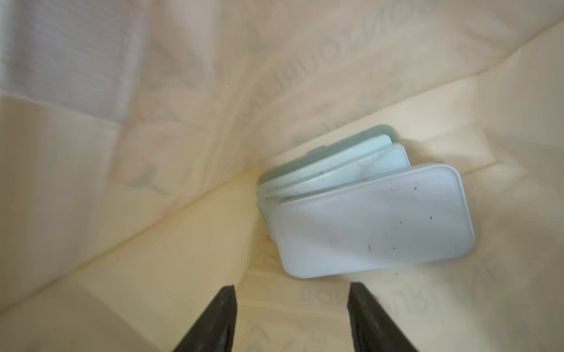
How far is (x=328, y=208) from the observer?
242 mm

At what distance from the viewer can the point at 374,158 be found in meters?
0.237

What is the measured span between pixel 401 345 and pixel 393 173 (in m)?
0.186

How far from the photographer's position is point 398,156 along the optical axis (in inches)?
8.97

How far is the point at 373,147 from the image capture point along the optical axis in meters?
0.236

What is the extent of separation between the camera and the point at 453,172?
19.8cm

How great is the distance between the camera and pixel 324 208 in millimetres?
243

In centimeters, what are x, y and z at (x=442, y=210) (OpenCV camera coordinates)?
(15.6, 3.1, 20.7)

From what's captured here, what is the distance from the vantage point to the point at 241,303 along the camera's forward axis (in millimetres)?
252

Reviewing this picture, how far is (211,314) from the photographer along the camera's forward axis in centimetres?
7.7

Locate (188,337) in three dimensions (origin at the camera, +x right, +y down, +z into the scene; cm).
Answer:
(-2.8, 4.5, 6.5)

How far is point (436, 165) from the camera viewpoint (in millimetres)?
201

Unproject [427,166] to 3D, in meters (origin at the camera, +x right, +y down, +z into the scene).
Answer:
(0.138, -0.008, 0.203)

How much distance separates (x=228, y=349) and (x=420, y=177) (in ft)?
0.679
